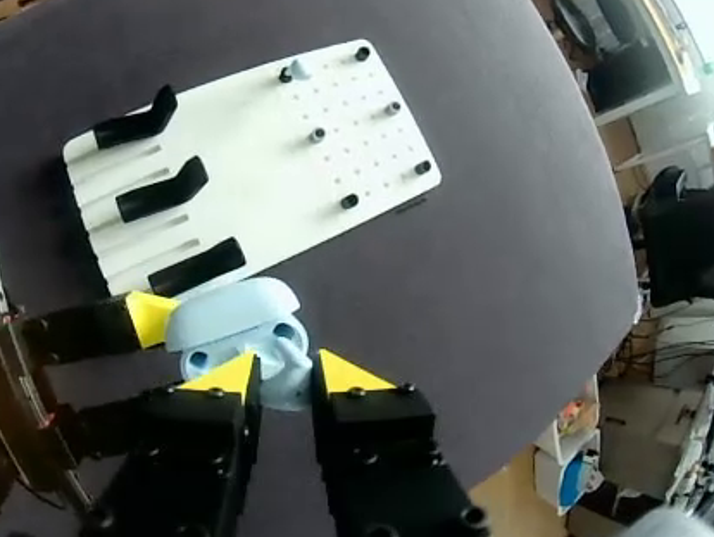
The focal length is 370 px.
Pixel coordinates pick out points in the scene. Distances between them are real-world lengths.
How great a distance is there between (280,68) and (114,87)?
0.481 feet

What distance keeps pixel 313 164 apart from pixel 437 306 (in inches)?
6.64

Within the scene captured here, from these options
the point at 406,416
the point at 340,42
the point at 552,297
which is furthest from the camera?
the point at 552,297

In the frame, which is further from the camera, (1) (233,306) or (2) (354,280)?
(2) (354,280)

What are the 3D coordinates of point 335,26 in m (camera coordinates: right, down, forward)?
(-0.013, -0.236, 0.302)

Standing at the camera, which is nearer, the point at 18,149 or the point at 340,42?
the point at 18,149

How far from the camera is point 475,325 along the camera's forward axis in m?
0.350

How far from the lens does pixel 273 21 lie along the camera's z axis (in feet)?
0.914

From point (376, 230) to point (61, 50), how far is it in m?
0.340

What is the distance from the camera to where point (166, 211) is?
0.240 meters

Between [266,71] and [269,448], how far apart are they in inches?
12.56

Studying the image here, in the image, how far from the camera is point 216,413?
7.3 cm

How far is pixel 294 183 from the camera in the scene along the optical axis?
0.909 ft

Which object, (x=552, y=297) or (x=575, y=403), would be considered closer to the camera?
(x=552, y=297)

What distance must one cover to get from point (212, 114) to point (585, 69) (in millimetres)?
2551

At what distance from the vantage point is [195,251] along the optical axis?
24.8 centimetres

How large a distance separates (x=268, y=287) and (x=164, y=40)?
27.5 cm

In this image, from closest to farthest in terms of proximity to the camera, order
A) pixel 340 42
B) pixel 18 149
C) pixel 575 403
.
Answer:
pixel 18 149 → pixel 340 42 → pixel 575 403

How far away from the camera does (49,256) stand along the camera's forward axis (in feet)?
0.687

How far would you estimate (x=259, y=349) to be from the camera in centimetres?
13.1

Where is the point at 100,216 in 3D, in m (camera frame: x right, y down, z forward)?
(-0.188, -0.034, 0.220)

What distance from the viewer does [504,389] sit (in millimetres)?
369

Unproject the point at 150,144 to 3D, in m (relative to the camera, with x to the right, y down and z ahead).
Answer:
(-0.156, -0.093, 0.234)
